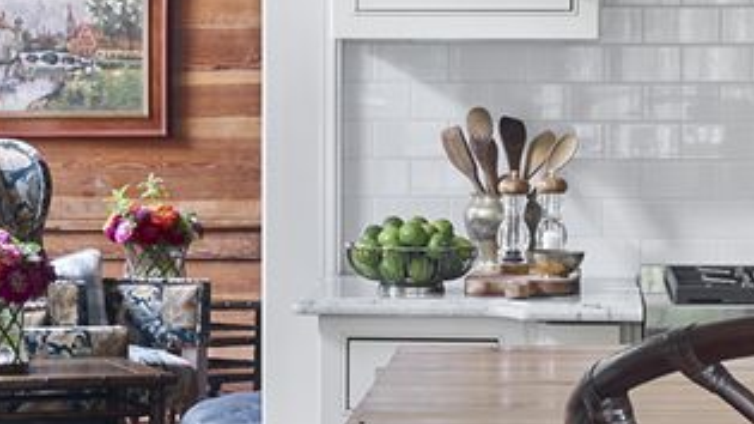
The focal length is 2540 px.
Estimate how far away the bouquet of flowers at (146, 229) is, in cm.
730.5
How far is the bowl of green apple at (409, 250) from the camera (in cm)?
444.1
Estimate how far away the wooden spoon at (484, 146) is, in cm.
460.9
